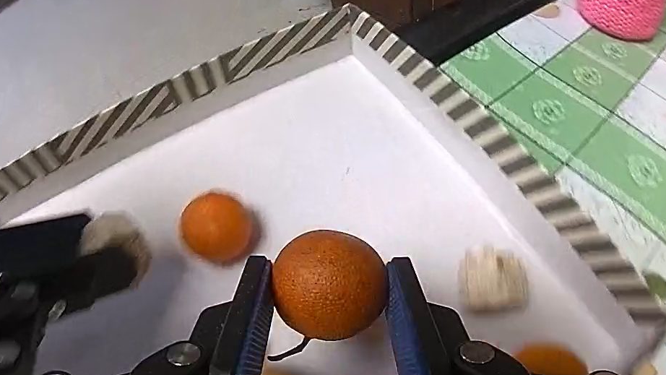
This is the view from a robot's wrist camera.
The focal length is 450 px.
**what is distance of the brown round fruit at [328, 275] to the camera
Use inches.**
4.1 inches

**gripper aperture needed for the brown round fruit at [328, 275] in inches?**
1.1 inches

